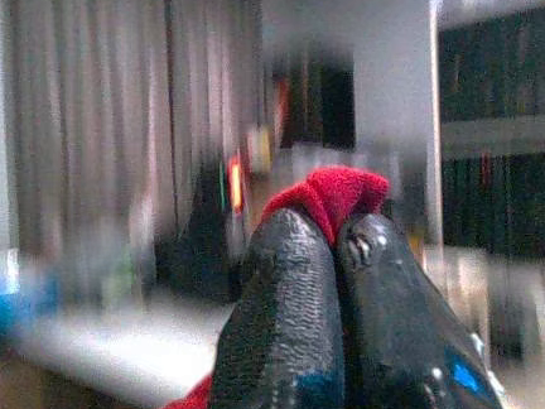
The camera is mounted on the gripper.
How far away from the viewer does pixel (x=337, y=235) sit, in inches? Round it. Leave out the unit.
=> 3
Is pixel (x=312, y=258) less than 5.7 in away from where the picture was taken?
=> yes
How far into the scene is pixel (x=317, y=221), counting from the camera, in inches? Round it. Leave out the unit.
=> 3
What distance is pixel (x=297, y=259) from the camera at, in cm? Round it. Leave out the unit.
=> 7
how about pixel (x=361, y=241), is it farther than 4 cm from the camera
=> yes
